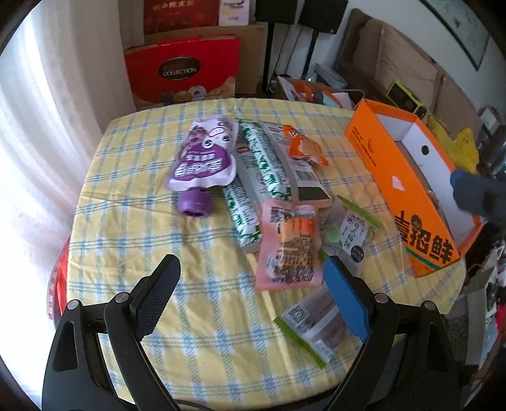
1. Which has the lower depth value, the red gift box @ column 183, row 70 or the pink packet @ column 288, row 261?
pink packet
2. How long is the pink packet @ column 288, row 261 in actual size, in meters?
0.076
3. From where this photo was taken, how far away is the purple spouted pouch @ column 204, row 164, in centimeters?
18.9
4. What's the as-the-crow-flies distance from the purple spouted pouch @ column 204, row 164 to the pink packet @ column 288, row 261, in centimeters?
12.1
